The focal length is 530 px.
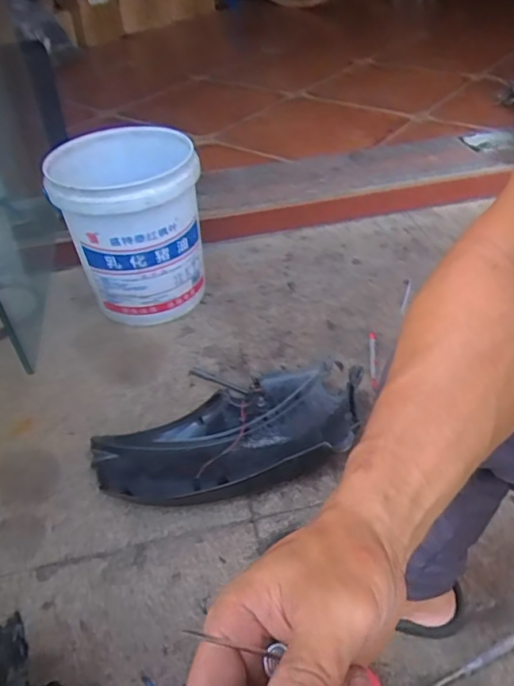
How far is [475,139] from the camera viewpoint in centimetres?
149.8

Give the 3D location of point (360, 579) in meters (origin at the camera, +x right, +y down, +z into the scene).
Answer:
(0.042, 0.096, 0.217)

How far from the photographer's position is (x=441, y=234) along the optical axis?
1.324 metres

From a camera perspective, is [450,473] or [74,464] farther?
[74,464]

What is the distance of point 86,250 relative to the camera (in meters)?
1.008

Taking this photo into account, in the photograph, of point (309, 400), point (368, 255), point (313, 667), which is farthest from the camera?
point (368, 255)

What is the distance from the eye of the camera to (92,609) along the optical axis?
71.4 cm

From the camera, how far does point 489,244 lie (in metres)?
0.324

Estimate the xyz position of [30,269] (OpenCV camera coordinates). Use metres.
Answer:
(-0.530, -0.172, 1.247)

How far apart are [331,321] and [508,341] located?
797mm

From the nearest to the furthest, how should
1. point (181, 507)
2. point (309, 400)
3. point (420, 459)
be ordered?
point (420, 459)
point (181, 507)
point (309, 400)

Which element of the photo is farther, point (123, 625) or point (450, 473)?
point (123, 625)

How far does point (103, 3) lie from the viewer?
7.210 feet

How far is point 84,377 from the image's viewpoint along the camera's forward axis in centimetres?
100.7

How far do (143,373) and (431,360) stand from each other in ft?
2.561

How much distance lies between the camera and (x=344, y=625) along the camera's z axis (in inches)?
7.90

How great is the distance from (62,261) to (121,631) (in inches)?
33.78

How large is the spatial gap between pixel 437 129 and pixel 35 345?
4.199 feet

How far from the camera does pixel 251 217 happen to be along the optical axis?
1307 mm

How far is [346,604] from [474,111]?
1.783m

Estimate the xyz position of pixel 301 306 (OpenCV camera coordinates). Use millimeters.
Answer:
(95, -80, 1154)

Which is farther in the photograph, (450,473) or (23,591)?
(23,591)

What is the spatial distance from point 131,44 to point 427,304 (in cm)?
261.9
